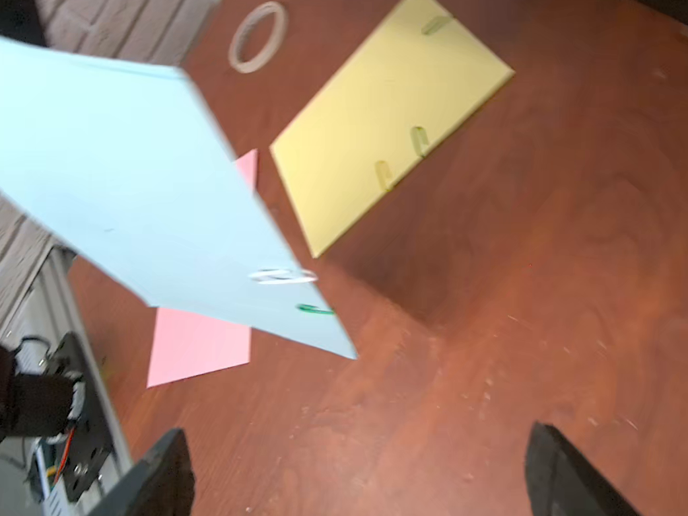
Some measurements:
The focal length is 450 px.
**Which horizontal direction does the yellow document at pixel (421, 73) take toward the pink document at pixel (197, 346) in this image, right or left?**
left

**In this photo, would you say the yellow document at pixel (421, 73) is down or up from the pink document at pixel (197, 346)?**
up

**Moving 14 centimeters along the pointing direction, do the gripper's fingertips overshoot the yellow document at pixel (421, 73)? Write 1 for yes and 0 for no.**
0

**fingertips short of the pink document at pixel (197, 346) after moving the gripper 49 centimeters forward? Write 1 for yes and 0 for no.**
0

